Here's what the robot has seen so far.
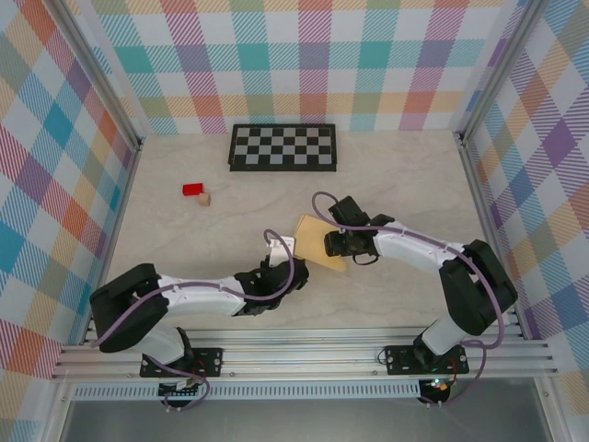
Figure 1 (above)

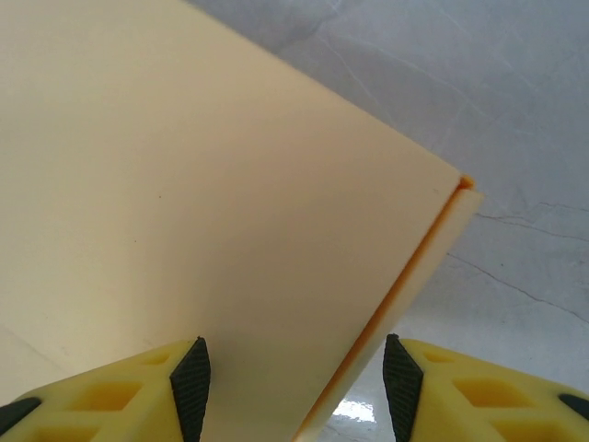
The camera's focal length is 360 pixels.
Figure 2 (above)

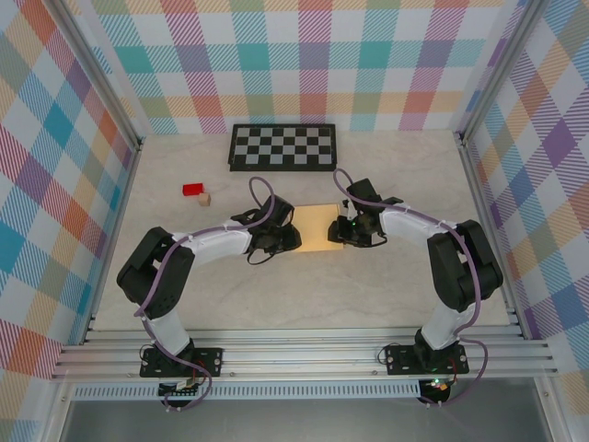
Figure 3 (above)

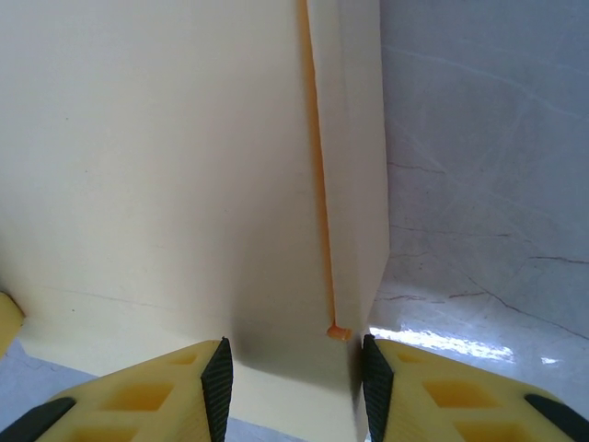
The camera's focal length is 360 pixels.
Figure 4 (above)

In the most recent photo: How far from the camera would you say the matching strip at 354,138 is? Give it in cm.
7.2 cm
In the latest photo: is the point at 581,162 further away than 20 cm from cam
no
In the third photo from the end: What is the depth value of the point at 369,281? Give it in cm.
9.5 cm
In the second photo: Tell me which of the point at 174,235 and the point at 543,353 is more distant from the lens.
the point at 543,353
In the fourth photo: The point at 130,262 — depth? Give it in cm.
10.1 cm
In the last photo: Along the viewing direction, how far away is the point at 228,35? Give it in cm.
6.7 cm
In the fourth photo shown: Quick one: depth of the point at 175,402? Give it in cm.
6.1 cm
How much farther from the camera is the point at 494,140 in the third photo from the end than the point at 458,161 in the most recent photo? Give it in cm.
3.4 cm
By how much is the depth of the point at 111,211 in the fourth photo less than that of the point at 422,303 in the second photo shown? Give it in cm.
4.0 cm
